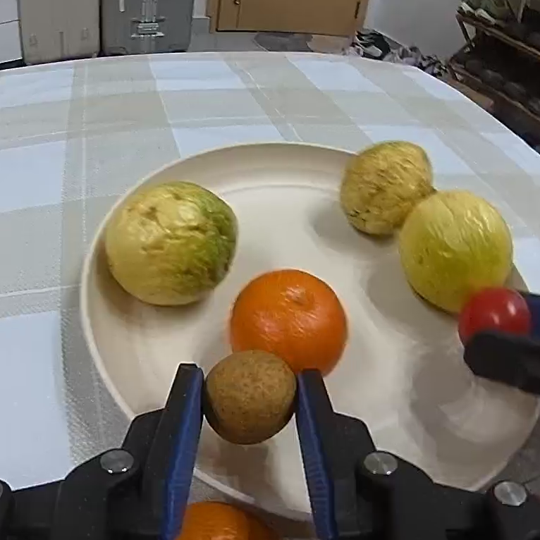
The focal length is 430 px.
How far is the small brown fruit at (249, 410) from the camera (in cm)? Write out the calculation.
Actual size ≈ 2.6 cm
Endpoints: (249, 350), (249, 444)
Size in pixels = 444 - 350 = 94 px
Depth = focal length · actual size / size in pixels = 430 · 2.6 / 94 = 11.9 cm
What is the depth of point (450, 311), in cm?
18.3
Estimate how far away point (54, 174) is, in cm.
23.6
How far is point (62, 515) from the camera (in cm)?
6.2
